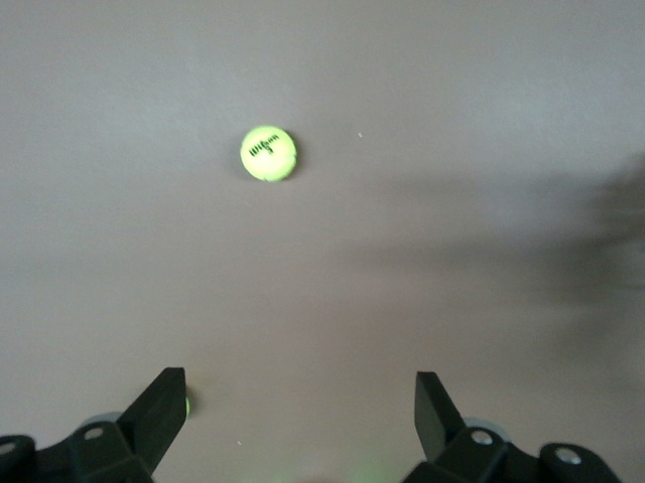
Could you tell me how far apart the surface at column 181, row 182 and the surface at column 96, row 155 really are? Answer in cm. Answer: 12.1 cm
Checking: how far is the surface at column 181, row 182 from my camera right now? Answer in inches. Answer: 21.2 in
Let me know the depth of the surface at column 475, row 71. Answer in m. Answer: 0.504 m
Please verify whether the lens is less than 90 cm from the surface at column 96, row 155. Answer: yes
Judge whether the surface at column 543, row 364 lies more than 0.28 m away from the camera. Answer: yes
